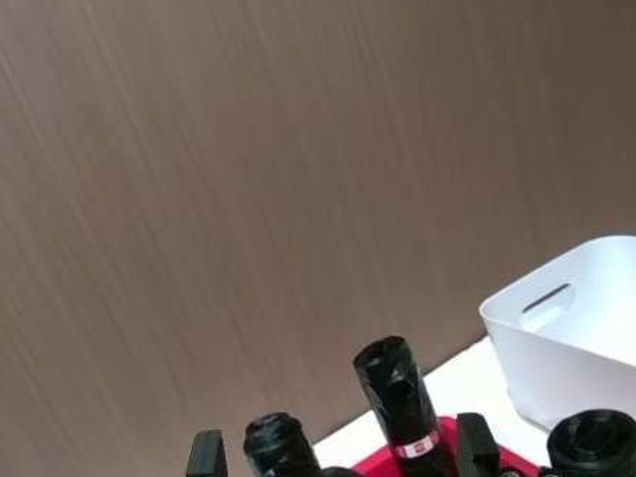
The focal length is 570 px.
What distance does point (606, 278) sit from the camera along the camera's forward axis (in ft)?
1.987

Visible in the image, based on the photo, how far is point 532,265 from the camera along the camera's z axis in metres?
0.746

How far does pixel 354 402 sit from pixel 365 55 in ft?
1.244

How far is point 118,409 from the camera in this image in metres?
0.518

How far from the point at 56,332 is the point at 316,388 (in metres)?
0.269

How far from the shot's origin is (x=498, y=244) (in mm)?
713

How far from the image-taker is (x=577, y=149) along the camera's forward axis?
0.761 metres

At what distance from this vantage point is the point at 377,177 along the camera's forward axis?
62.2 cm

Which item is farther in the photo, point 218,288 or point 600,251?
point 600,251

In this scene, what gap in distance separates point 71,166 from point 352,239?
28.8cm

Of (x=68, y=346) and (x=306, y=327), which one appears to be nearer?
(x=68, y=346)

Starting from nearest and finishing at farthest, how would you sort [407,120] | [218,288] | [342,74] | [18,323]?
[18,323] → [218,288] → [342,74] → [407,120]

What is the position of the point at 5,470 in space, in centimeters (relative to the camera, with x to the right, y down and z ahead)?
(-26.9, 20.0, 47.8)

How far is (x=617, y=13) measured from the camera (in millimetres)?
770

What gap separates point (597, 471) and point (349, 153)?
1.354 feet

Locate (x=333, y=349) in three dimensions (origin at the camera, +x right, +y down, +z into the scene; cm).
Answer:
(1.7, 12.1, 61.8)

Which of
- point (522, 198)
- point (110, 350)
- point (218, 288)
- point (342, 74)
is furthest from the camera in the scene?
point (522, 198)

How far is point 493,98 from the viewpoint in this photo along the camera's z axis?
686mm

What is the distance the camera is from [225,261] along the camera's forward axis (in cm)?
55.3

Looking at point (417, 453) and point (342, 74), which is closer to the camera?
point (417, 453)

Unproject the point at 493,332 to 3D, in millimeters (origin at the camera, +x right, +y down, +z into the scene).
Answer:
(161, 86, 519)

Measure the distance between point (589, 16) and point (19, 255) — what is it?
2.392 ft

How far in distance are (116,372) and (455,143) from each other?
44.3cm
